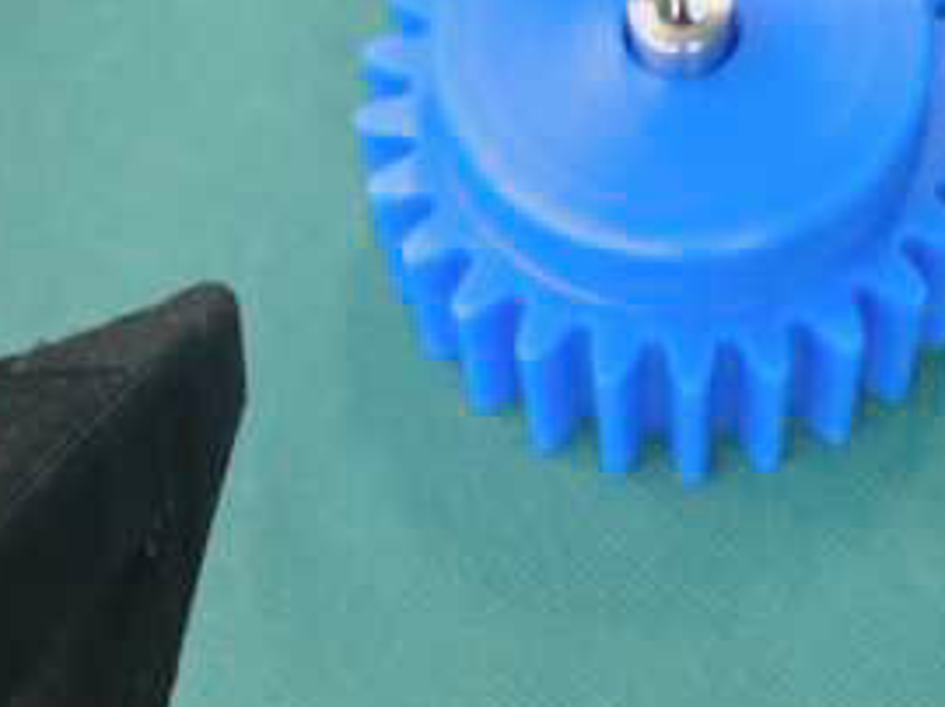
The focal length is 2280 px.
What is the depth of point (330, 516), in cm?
28.7
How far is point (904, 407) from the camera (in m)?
0.291
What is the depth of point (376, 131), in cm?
27.7
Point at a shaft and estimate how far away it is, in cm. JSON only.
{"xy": [684, 15], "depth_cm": 26.0}
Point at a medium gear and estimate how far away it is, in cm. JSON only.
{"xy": [684, 162], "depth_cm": 25.7}
